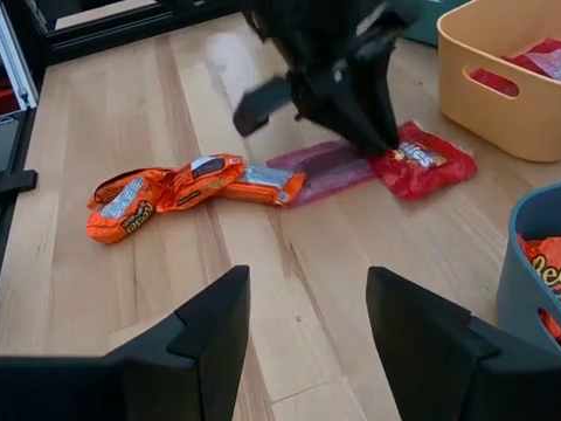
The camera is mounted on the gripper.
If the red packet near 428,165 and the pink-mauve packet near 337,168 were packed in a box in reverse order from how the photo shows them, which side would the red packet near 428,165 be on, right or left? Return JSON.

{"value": "left"}

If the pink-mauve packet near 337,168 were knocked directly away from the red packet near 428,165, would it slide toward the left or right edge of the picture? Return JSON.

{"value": "left"}

